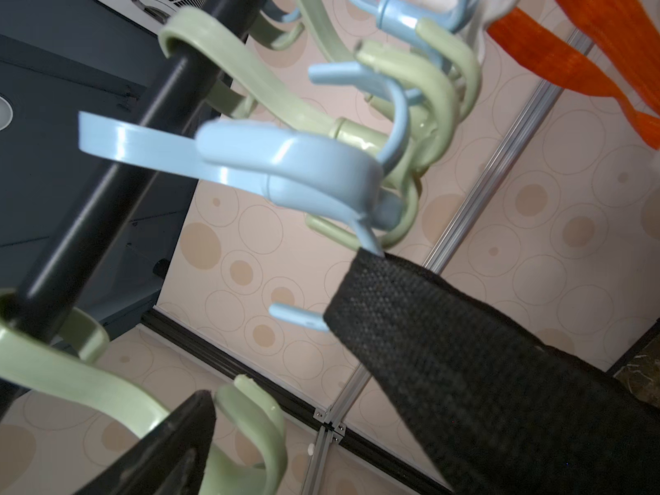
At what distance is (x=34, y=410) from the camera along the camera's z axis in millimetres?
494

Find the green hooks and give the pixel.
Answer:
(431,98)

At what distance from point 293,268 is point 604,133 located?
0.642 metres

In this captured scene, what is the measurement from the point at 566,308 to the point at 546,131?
33.9 centimetres

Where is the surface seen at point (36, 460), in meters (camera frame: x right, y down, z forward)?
(-0.430, 0.295, 0.445)

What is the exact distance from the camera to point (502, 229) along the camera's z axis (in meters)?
0.529

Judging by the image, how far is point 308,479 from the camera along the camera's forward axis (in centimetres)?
58.0

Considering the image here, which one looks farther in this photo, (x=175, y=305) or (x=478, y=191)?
(x=175, y=305)

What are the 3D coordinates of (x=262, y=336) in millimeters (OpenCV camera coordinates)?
(-162, 204, 695)

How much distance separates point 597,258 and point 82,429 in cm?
97.8

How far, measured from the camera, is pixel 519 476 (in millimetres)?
61

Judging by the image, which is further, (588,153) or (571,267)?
(571,267)

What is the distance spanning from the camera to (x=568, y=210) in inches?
19.52

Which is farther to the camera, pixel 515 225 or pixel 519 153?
pixel 515 225

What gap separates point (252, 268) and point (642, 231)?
0.794 metres

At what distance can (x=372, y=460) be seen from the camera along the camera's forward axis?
681 millimetres

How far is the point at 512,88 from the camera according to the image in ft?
1.526

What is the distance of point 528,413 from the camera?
0.205 ft
